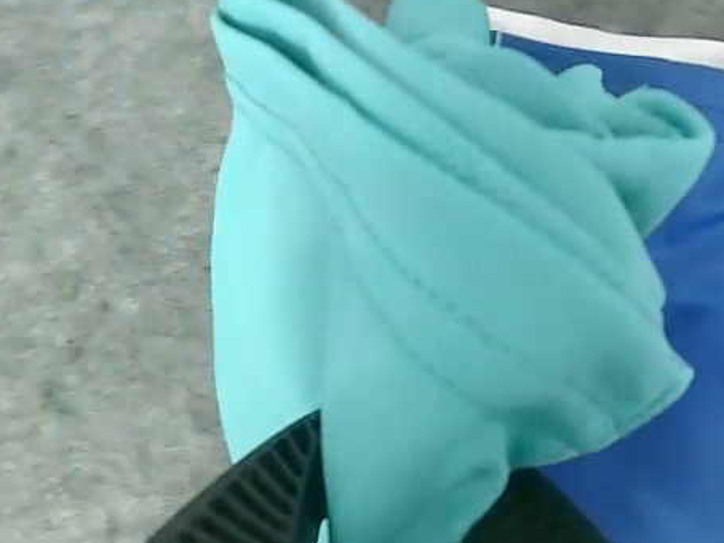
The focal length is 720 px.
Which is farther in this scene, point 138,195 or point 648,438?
point 138,195

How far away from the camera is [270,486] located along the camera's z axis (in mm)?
107

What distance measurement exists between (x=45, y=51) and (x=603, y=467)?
226 mm

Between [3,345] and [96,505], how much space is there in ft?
0.209

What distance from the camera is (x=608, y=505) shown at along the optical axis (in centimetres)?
19.7

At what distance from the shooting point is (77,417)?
25.9 cm

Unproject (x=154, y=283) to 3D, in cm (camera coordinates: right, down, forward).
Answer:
(-7.1, 0.4, 25.5)

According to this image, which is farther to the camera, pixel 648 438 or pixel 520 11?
pixel 520 11

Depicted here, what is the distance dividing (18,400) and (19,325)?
0.086 ft

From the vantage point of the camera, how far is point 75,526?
0.260 metres

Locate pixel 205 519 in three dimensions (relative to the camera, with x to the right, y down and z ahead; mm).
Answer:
(-21, 34, 98)

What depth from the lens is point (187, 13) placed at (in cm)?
25.3

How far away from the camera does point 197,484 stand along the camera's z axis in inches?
10.02

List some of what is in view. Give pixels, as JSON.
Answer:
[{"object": "teal shirt", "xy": [421, 278]}]

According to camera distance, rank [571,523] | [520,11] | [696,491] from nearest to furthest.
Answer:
1. [571,523]
2. [696,491]
3. [520,11]

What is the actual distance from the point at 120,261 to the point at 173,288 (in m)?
0.020

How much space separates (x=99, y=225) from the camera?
25.8 cm

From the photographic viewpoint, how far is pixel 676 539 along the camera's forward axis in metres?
0.192
